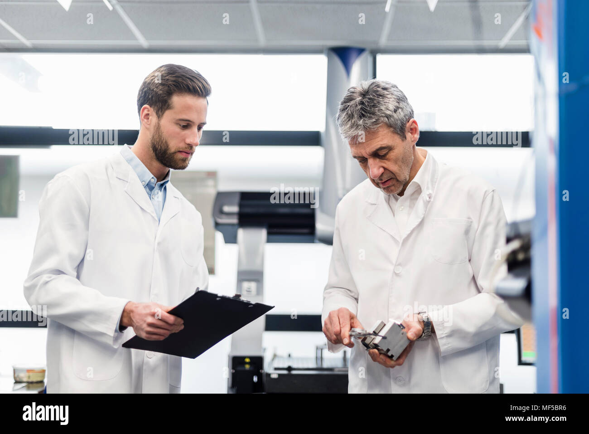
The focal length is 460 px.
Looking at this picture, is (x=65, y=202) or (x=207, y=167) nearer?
(x=65, y=202)

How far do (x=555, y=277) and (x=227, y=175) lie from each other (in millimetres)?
2636

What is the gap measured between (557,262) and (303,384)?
1833mm

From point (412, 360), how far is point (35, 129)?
2.64 m

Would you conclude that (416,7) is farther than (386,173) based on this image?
Yes

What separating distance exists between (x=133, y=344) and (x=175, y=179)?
199cm

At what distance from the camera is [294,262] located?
3158 millimetres

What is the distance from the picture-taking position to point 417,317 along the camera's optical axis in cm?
119

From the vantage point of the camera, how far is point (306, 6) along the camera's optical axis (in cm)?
230

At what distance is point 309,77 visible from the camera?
2584mm

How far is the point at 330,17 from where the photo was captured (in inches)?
96.9

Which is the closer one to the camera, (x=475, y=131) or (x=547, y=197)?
(x=547, y=197)

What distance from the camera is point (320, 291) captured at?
3.15m

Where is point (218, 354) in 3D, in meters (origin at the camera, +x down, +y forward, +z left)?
(0.84, 2.81, 0.47)

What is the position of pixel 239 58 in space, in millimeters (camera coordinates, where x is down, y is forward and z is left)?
(-883, 2564, 305)

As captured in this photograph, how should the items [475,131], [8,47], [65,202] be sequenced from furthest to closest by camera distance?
[475,131] → [8,47] → [65,202]

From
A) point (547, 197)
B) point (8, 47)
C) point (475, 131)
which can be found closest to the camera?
point (547, 197)

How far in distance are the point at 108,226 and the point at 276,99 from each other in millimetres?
1577

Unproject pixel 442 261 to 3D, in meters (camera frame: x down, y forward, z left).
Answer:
(0.12, 1.24, -0.40)

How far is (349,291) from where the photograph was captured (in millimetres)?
1410

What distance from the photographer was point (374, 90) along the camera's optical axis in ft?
4.27

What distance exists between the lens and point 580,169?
2.18 ft

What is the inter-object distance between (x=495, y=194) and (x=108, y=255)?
1.06m
